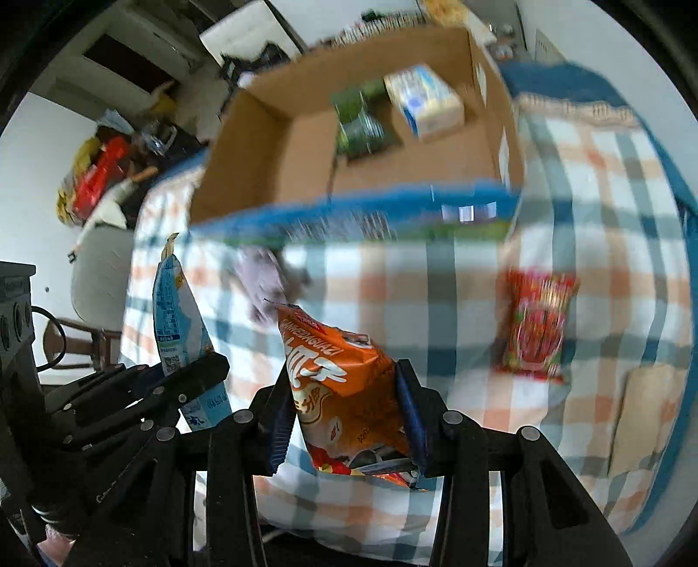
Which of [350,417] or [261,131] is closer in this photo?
[350,417]

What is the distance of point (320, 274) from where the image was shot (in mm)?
344

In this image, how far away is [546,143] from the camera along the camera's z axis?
9.64 inches

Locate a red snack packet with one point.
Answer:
[538, 322]

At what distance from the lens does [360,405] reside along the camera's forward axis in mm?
100

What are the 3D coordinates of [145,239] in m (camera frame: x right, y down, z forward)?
(-0.538, -0.140, 0.550)

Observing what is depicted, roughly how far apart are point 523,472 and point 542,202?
0.30 meters

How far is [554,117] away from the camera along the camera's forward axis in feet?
0.79

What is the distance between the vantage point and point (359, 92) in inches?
13.05

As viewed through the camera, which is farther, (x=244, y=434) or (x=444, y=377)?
(x=444, y=377)

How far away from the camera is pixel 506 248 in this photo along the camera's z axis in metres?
0.27

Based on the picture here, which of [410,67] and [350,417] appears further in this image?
[410,67]

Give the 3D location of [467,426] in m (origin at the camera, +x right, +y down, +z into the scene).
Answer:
(0.034, 0.040, 0.070)

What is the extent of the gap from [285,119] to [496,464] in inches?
20.44

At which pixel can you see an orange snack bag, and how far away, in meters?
(344, 374), 0.097 meters

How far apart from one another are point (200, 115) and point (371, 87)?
8.529 feet

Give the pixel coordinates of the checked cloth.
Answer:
[611,196]

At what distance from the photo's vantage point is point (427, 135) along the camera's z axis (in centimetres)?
30.7

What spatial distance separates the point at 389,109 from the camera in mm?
338

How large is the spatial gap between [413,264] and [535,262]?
0.14 m
